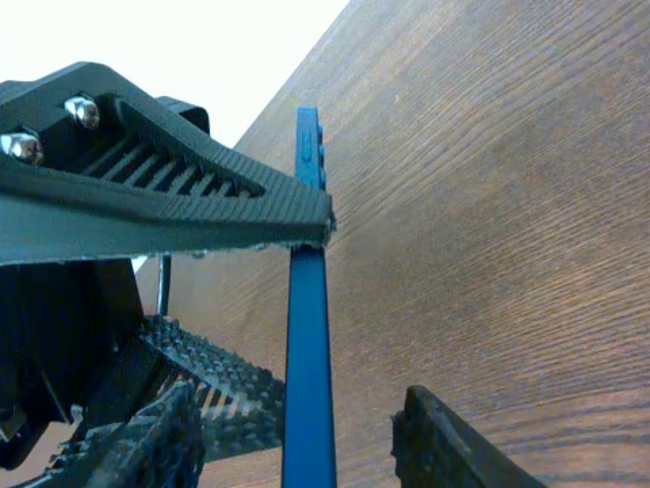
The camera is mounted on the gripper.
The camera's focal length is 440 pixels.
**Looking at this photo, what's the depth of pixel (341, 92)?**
15.3 in

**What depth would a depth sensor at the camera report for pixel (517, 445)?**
7.0 in

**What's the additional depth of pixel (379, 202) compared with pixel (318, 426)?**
9.0 in

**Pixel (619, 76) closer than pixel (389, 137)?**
yep

